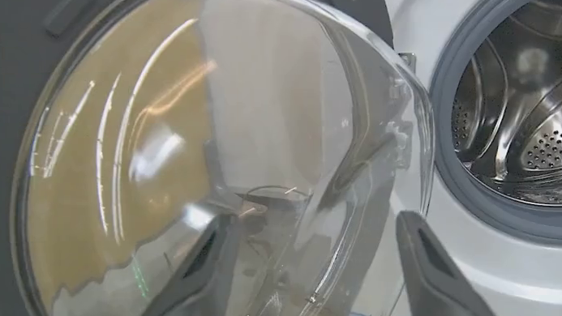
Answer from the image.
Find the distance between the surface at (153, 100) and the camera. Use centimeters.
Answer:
Approximately 21 centimeters.
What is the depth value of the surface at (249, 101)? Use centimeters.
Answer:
Approximately 23 centimeters.
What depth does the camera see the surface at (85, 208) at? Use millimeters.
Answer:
Approximately 200 millimeters.
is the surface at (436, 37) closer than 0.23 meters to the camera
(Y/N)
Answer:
N.
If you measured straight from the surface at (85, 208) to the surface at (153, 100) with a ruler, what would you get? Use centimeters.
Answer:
Approximately 6 centimeters.
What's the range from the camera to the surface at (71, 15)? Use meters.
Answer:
Approximately 0.20 meters.
